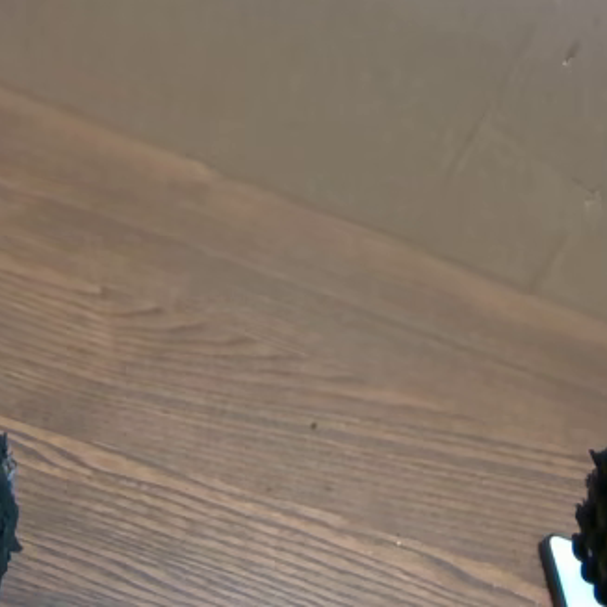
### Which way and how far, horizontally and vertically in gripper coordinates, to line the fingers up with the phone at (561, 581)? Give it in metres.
0.14 right / 0.22 down

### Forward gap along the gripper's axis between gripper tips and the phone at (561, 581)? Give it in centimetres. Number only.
14

